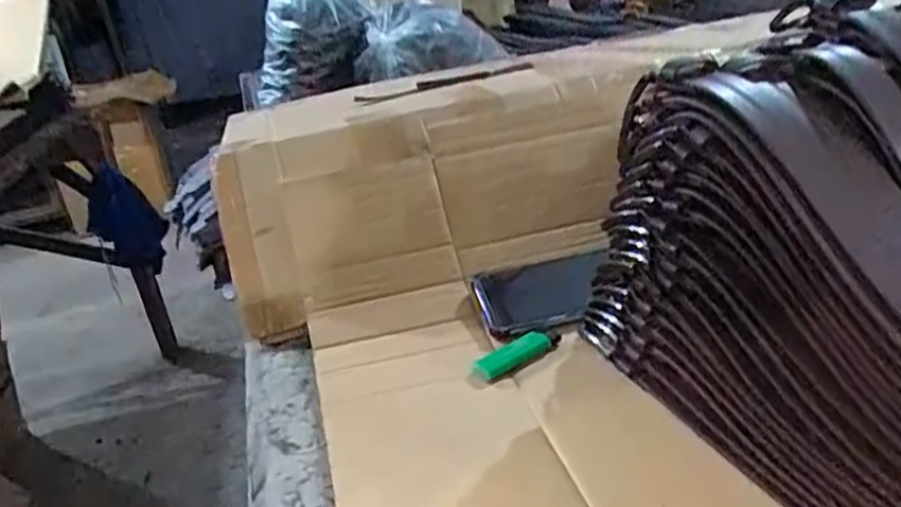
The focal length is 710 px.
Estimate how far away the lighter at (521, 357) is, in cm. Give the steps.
Edge pixels: (473, 376), (555, 332)
Physical size ≈ 7.6 cm
Size in the image = √((555 - 473)² + (376 - 332)²) = 93 px
Distance = focal length × physical size / size in the image = 710 × 7.6 / 93 = 58.0 cm
